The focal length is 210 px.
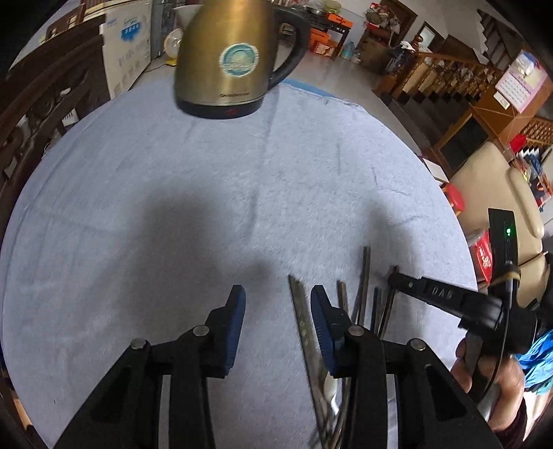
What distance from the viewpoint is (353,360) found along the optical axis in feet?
0.219

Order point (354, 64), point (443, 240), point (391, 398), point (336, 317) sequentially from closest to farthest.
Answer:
point (336, 317)
point (391, 398)
point (443, 240)
point (354, 64)

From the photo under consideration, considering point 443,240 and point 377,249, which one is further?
point 443,240

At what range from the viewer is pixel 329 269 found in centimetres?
21.3

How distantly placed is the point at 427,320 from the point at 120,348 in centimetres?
35.5

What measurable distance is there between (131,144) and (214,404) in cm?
31.2

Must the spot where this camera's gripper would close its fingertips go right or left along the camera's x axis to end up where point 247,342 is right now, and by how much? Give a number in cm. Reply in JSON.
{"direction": "left", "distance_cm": 2.4}

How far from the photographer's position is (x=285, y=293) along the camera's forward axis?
191 mm

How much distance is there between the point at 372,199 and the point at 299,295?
0.589ft

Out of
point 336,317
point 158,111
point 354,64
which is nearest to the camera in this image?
point 336,317

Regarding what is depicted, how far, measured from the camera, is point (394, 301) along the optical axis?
0.711 ft

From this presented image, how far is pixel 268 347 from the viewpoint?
16.6 cm

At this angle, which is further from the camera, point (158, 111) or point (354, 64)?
point (354, 64)

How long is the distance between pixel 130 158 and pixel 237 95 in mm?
171

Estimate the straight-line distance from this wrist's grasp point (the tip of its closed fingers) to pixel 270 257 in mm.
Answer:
74

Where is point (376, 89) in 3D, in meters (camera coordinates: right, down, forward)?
(1.429, -2.109, 2.230)

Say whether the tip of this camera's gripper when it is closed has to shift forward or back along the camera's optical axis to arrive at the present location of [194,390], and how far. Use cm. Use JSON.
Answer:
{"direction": "back", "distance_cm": 8.3}

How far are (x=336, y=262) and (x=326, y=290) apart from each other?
0.110ft

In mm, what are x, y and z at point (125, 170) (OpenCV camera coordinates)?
(-182, -81, 199)

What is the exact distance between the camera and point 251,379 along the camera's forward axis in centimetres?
15.0

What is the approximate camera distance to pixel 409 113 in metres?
1.931

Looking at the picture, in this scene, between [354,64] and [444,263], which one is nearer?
[444,263]

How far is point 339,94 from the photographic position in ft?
5.899

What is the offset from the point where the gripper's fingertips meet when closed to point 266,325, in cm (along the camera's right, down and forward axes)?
(-0.8, 4.2, 4.4)

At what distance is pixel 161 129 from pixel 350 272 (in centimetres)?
30.8

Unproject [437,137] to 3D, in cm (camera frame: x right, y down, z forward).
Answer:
(182.3, -113.7, 168.8)

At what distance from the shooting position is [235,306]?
9.4 cm
